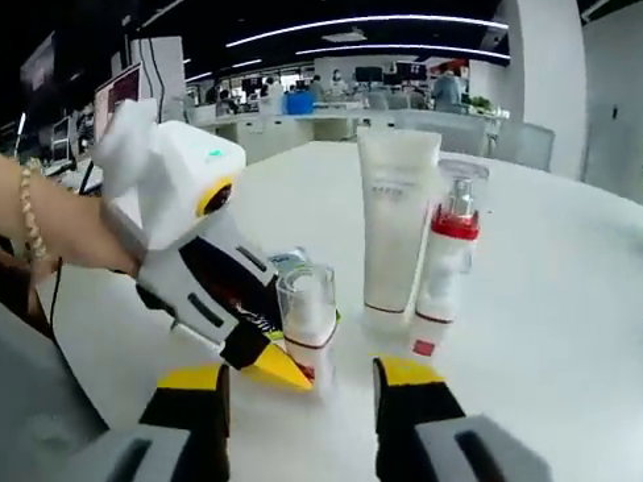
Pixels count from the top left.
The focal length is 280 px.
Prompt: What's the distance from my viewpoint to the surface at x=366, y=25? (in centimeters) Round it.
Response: 419 cm from the camera.

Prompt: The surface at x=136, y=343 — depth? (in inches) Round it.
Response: I'd say 10 in.

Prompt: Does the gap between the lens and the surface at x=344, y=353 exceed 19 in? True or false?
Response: false

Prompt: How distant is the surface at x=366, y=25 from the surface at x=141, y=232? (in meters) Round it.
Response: The distance is about 5.96 m.

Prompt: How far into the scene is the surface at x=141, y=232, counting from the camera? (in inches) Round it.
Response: Somewhere near 5 in.

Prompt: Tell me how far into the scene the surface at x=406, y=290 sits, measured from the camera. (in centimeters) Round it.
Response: Approximately 23 cm.

